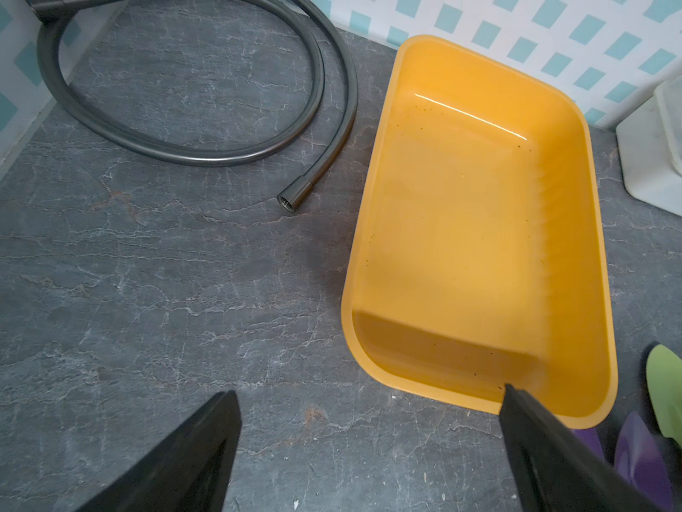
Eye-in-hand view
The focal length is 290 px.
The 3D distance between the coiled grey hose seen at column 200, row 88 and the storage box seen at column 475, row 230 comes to 0.35 meters.
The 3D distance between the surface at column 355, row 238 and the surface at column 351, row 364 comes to 0.11 meters.
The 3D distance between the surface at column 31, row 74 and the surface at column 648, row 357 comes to 0.75 meters.
